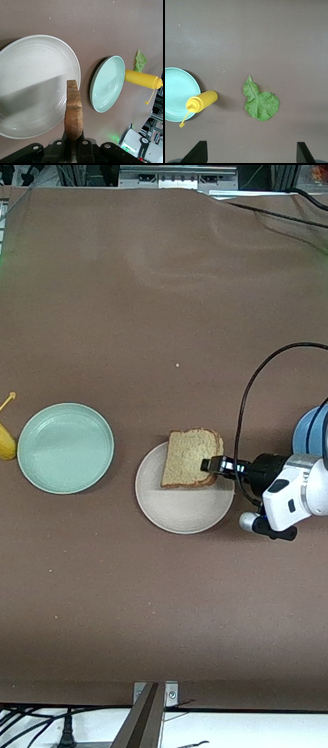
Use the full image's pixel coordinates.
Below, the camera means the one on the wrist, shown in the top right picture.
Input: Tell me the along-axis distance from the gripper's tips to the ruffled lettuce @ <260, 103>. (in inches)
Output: ~15.2 in
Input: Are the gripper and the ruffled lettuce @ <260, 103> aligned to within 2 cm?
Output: no
